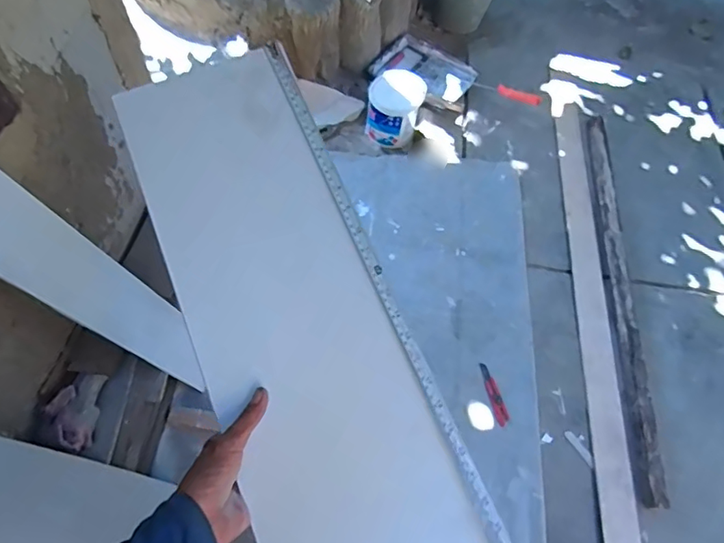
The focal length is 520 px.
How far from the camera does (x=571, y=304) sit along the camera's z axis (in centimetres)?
157.5

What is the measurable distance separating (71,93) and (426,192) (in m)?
1.108

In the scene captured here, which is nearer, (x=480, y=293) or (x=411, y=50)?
(x=480, y=293)

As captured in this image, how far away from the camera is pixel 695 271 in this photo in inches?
64.40

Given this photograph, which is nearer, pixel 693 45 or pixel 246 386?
pixel 246 386

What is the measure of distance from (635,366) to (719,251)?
56.9 cm

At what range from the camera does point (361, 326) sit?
21.79 inches

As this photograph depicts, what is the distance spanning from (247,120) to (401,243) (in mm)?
1095

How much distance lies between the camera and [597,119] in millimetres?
1921

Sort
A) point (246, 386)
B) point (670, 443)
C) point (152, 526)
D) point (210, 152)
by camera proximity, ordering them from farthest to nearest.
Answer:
1. point (670, 443)
2. point (210, 152)
3. point (246, 386)
4. point (152, 526)

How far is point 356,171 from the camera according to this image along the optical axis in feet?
5.934

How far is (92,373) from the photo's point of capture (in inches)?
44.55

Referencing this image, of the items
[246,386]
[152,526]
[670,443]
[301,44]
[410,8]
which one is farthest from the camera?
[410,8]

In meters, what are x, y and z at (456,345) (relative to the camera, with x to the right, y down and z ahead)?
(0.269, 0.210, 1.492)

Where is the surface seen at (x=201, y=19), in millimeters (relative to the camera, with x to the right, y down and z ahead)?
(-561, -880, 1826)

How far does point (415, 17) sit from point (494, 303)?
1.336m

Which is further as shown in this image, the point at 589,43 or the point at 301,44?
the point at 589,43

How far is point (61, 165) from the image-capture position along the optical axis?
1.001 metres

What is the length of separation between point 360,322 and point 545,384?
1.047 m

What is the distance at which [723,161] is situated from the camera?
185.0cm

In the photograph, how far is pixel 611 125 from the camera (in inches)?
75.35

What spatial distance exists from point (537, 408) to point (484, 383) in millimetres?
152

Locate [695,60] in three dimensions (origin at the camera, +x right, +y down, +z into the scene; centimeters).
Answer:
(135.7, -86.2, 213.4)
